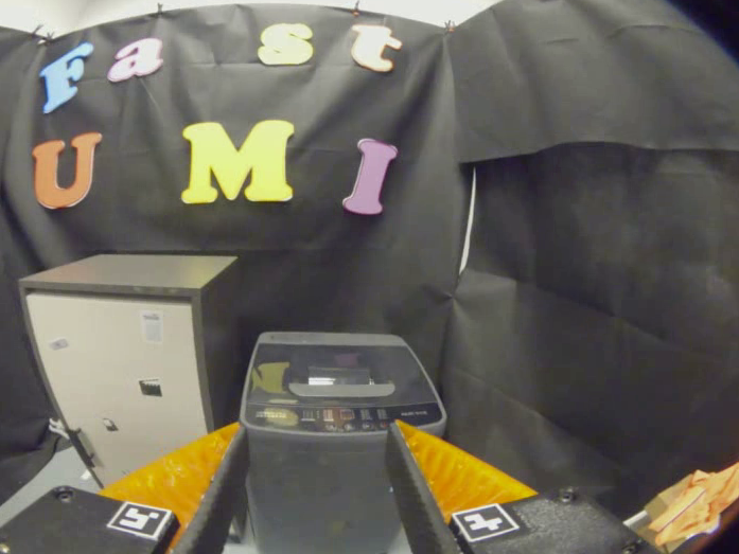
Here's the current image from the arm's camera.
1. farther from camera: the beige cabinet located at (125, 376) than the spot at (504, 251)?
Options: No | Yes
No
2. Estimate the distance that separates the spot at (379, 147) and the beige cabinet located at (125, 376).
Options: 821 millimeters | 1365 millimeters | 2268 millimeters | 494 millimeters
821 millimeters
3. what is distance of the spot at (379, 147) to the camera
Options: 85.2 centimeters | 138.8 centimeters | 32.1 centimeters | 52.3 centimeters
85.2 centimeters
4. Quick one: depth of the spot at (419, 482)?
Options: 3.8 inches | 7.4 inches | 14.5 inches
3.8 inches
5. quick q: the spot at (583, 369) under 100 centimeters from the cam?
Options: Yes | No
Yes
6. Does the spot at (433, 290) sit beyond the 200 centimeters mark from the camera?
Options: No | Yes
No
